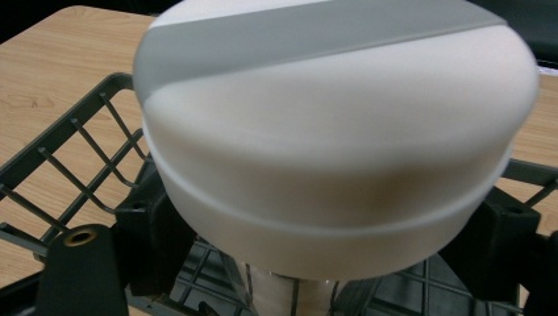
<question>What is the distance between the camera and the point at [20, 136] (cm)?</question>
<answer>It's 26.9cm away.</answer>
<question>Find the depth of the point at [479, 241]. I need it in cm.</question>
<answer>Maybe 7.0cm.</answer>
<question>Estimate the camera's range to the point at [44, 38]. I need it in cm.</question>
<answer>38.4cm from the camera.</answer>
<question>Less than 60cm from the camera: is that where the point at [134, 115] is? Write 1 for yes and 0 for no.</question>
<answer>1</answer>
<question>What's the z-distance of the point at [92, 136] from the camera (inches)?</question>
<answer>Roughly 10.5in from the viewpoint.</answer>
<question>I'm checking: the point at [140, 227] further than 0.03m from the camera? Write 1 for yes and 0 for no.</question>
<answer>1</answer>
